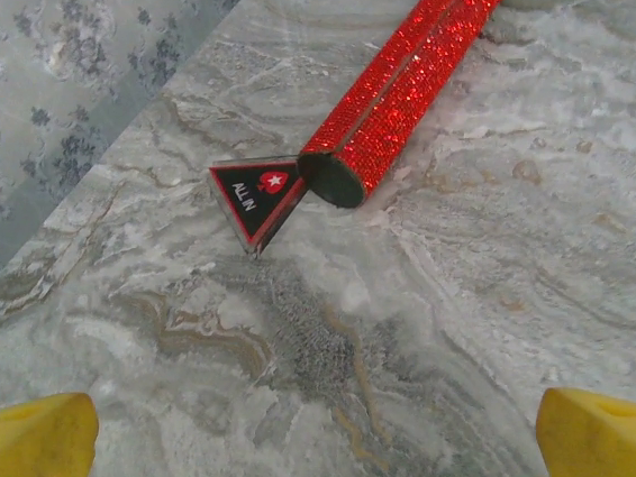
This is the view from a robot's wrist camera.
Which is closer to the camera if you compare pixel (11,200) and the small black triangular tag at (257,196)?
small black triangular tag at (257,196)
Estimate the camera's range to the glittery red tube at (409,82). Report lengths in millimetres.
215
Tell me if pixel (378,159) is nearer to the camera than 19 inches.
Yep.
